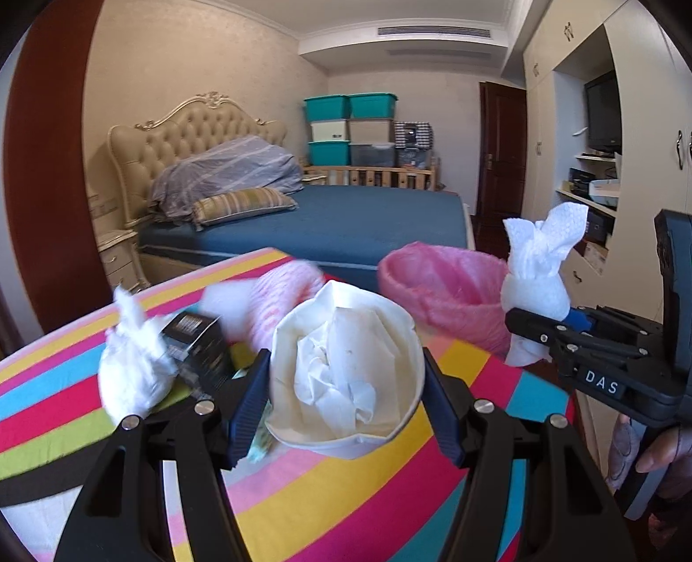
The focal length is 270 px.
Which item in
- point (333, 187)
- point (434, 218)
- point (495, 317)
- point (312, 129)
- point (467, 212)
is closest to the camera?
point (495, 317)

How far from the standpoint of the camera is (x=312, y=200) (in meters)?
1.690

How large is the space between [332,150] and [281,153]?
137.5 centimetres

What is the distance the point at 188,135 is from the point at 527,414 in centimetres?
237.9

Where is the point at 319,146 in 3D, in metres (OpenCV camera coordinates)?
(-0.341, -1.741, 3.208)

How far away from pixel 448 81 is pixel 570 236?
13.223 ft

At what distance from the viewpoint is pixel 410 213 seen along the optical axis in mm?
1358

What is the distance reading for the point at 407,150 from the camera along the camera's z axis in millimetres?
2853

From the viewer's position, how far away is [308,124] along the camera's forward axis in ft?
10.618

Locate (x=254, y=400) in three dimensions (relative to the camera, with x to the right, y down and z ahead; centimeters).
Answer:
(-3.2, 4.1, 8.4)

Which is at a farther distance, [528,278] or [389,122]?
[389,122]

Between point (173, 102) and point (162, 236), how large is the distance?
1188 millimetres

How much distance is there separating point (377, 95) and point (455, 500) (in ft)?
11.229

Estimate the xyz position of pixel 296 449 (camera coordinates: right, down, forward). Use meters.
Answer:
(-0.037, 0.126, 0.174)

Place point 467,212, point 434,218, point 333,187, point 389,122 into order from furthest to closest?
point 389,122, point 333,187, point 467,212, point 434,218

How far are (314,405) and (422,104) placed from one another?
4.107 meters

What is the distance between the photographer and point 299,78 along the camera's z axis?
2.841 meters

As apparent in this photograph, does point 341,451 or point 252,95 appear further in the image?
point 252,95

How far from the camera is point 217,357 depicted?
0.604 feet

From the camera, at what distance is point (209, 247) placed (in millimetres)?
1169

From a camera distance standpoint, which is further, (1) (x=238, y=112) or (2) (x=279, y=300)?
(1) (x=238, y=112)

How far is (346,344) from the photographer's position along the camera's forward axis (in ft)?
0.324

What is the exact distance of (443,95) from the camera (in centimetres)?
295.4
